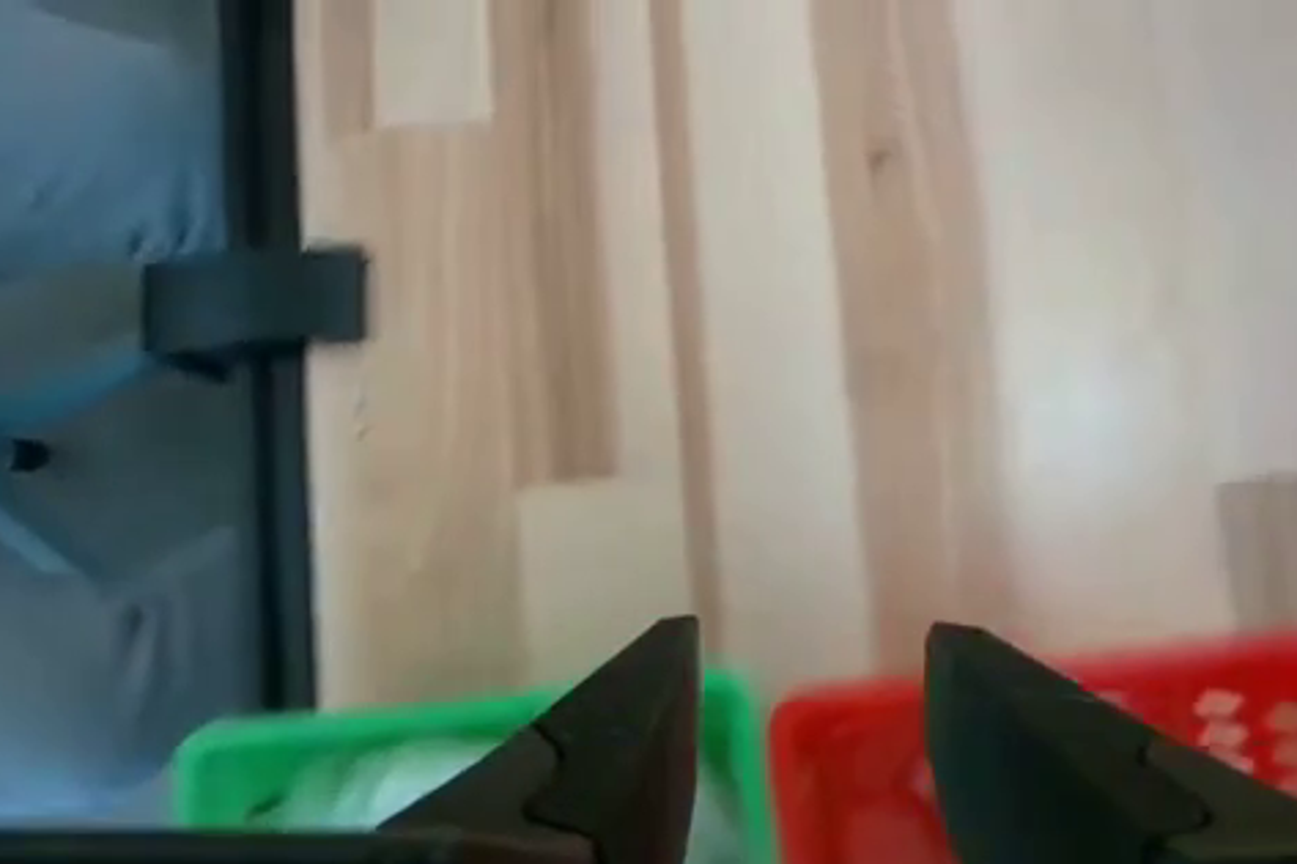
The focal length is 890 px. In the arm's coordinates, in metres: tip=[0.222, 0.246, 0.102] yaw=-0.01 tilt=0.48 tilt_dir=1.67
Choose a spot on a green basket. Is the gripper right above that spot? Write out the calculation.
Green basket: pixel (242, 758)
Where the gripper would land: (800, 623)
Offset right in the image ~ -0.110 m
Offset up in the image ~ -0.025 m
Image right, in the arm's axes = (cos(yaw), sin(yaw)) = (cos(-0.01), sin(-0.01)) = (1.000, -0.010)
Image up, in the arm's axes = (-sin(yaw), cos(yaw)) = (0.010, 1.000)
Move = offset right * image right + offset up * image up = -0.110 * (1.000, -0.010) + (-0.025) * (0.010, 1.000) = (-0.110, -0.024) m
New position = tip + move = (0.222, 0.246) + (-0.110, -0.024) = (0.112, 0.222) m
Distance to move = sqrt((-0.110)**2 + (-0.024)**2) = 0.113 m
Lined up (within 0.02 m)? 0.113 >= 0.02, so no
